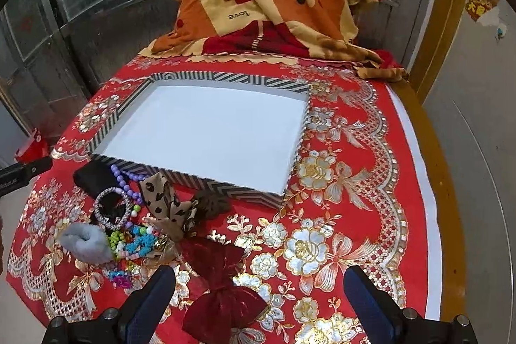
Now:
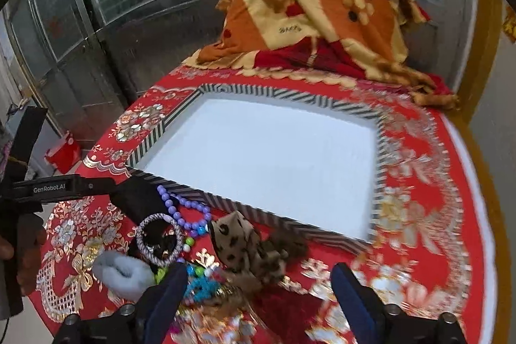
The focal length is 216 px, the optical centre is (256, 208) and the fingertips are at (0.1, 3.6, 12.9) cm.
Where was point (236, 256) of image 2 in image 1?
[162, 208]
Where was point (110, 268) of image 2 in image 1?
[74, 236]
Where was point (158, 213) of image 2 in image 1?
[111, 187]
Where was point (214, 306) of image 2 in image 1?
[154, 258]
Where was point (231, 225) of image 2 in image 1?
[155, 183]
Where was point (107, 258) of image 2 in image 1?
[71, 229]
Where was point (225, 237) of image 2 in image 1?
[152, 193]
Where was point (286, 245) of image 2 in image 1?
[208, 202]
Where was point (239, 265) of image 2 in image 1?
[164, 216]
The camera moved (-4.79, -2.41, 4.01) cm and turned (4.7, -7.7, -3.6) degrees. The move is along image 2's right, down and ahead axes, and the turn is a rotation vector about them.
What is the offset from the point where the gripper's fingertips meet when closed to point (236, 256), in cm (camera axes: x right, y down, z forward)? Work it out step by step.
Match in image 1: (162, 208)
Lens distortion: too large to triangulate
Estimated depth ≈ 15.1 cm
Right of the camera = (x - centre x) · depth / focal length = (236 - 256) · 15.1 / 216 = -1.4 cm
Down from the camera = (y - centre y) · depth / focal length = (256 - 208) · 15.1 / 216 = 3.4 cm
Offset = (right, down, depth) - fingertips = (-1.4, 3.4, 15.1) - (0.1, 3.6, 12.9) = (-1.5, -0.2, 2.2) cm
Would closing now pinch that exact spot? no
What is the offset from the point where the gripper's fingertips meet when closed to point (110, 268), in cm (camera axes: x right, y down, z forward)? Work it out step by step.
Match in image 1: (74, 236)
Lens distortion: too large to triangulate
Estimated depth ≈ 18.5 cm
Right of the camera ≈ -15.4 cm
Down from the camera ≈ 6.4 cm
Offset = (right, down, depth) - fingertips = (-15.4, 6.4, 18.5) - (0.1, 3.6, 12.9) = (-15.5, 2.8, 5.6) cm
Would closing now pinch that exact spot? no
